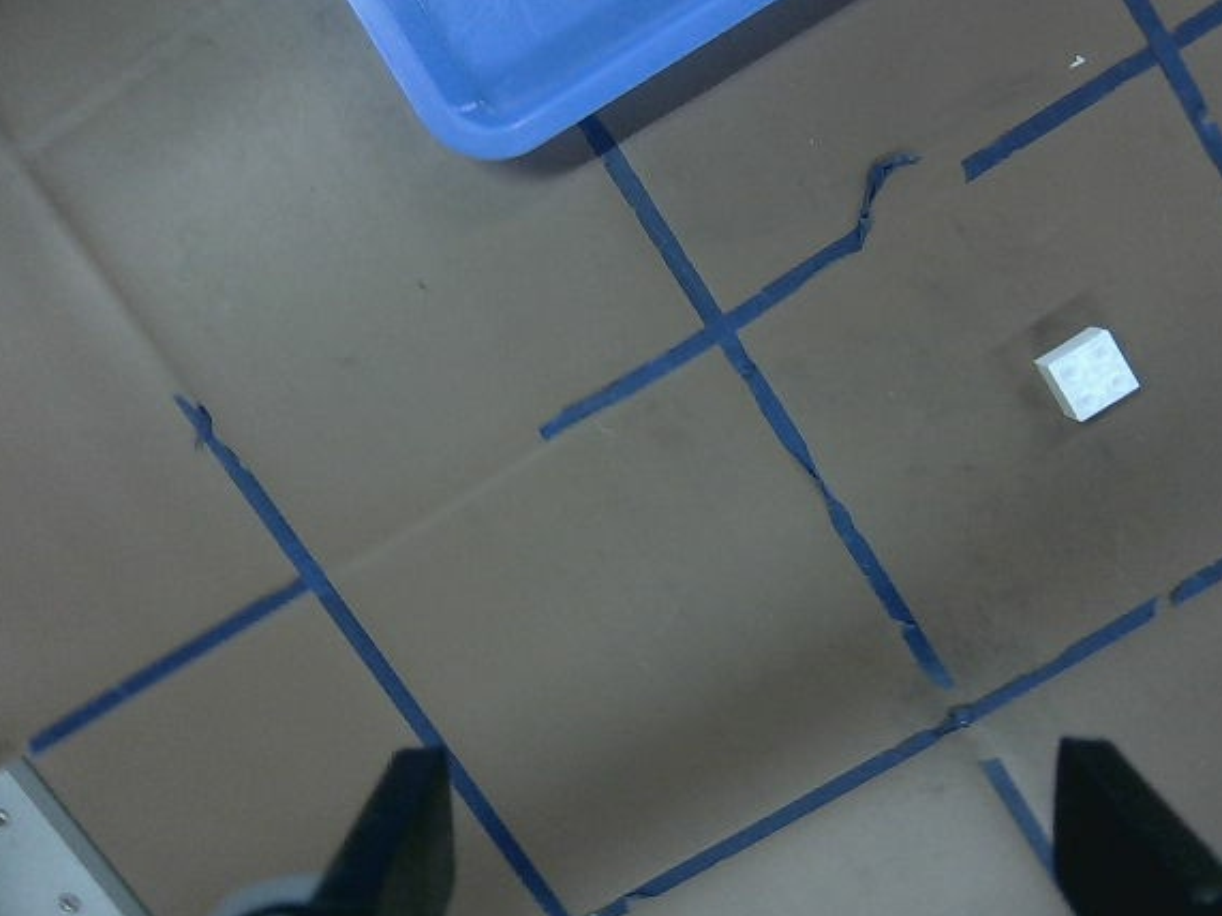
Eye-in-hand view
Q: Suppose a robot must pull the block seen at column 1086, row 371, not push it, so it ends up further off-centre in the image. Which side of the block seen at column 1086, row 371 should the gripper hold, right or left?
A: Right.
Q: If this photo were printed mirror-reversed across a two-page spread, which page would the block seen at column 1086, row 371 be on, left or right?
A: Left.
